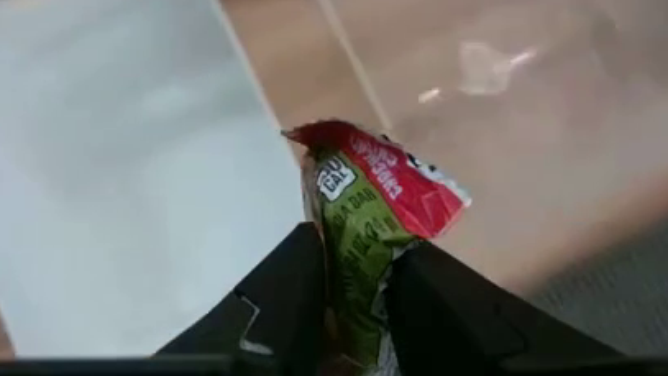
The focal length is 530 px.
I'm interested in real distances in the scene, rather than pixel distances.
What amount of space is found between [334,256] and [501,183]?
21.4 cm

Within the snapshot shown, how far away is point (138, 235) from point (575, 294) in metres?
0.236

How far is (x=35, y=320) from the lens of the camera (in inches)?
8.61

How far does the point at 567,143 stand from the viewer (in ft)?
0.960

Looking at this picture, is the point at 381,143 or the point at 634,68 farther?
the point at 634,68

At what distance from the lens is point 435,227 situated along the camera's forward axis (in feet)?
0.313

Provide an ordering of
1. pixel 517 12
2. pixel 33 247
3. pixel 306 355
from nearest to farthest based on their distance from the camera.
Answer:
pixel 306 355
pixel 33 247
pixel 517 12

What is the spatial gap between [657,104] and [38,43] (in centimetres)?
33.0

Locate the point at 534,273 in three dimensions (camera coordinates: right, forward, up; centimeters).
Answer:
(10.6, 29.3, -4.5)

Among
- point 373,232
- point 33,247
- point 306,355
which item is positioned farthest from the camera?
point 33,247

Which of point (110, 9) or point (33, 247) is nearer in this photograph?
point (33, 247)

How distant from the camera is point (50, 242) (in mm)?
250

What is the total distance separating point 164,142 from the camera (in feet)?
0.934

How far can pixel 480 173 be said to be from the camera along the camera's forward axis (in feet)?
0.961

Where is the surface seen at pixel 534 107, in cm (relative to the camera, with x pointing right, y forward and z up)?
(10.8, 29.2, 4.4)

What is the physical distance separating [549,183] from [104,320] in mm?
247

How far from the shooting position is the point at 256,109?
0.288 metres

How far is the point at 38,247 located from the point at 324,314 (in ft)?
0.637

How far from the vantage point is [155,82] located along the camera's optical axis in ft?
0.932

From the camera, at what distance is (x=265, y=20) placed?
0.954ft

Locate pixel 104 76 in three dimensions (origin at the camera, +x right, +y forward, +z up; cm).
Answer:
(-12.7, 28.3, 6.1)

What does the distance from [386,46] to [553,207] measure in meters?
0.125

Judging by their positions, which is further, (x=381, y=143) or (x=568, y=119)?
(x=568, y=119)
